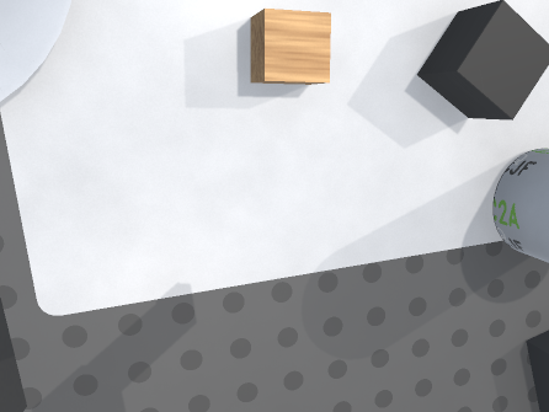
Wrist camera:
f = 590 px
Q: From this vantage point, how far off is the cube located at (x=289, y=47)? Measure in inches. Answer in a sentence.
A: The depth is 10.8 inches.
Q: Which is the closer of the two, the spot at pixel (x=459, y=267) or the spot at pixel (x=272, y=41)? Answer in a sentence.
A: The spot at pixel (x=272, y=41) is in front.
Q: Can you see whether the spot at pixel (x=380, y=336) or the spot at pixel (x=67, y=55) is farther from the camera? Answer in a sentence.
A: The spot at pixel (x=380, y=336) is further.
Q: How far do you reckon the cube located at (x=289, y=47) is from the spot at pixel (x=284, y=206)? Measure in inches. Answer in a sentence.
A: I get 3.4 inches.
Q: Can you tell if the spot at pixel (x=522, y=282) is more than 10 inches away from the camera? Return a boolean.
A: True
